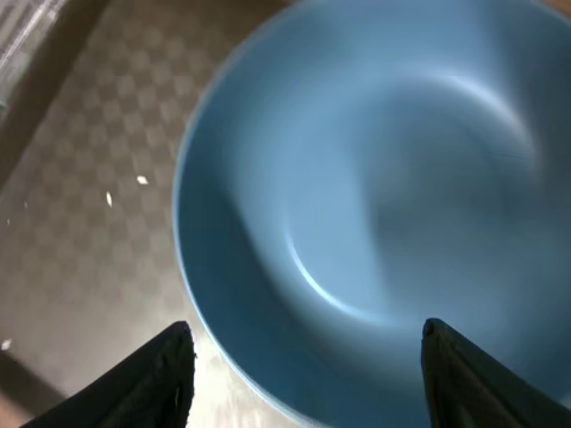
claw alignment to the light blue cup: right: 2.6 inches; up: 0.1 inches
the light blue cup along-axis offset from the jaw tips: 4.9 inches
